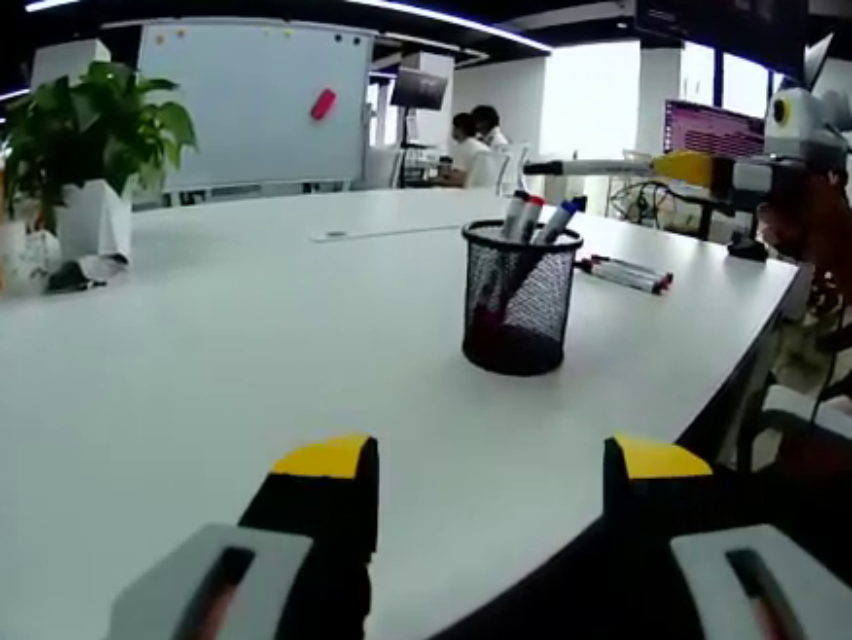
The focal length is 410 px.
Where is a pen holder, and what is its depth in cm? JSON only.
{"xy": [516, 316], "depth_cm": 28.5}
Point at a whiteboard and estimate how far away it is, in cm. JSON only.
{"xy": [251, 80], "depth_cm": 116.1}
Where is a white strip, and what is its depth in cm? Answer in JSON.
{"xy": [425, 12], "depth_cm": 422.4}
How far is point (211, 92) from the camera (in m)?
1.078
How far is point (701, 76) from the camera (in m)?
4.187
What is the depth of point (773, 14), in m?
0.812
